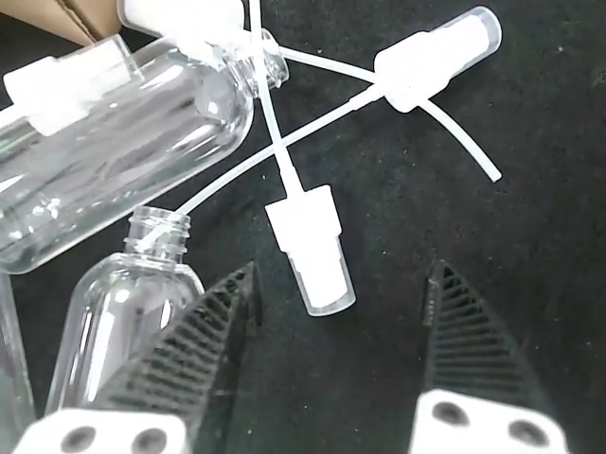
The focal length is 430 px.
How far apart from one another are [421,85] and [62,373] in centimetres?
15.3

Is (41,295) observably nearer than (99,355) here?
No

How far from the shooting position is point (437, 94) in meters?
0.172

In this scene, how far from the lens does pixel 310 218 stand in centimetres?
14.6

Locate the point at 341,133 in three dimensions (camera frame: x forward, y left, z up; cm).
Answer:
(17.0, -1.8, 3.5)

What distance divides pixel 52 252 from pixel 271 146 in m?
0.085

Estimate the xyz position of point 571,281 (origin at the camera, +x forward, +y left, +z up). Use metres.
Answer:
(0.162, -0.104, -0.022)

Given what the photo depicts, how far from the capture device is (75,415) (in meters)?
0.073

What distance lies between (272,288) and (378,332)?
43 millimetres

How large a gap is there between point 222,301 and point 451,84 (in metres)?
0.127

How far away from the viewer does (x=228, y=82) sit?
0.148m

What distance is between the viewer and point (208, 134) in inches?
5.85

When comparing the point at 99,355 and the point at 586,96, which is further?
the point at 586,96

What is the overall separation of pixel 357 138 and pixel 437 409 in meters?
0.111

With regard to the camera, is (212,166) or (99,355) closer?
(99,355)

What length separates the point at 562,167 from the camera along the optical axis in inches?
6.56

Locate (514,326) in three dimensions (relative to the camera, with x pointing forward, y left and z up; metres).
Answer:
(0.160, -0.081, -0.039)

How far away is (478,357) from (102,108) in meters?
0.135

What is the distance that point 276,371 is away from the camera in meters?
0.159

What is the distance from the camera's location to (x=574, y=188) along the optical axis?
6.52 inches

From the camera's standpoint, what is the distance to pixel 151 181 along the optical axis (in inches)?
5.80
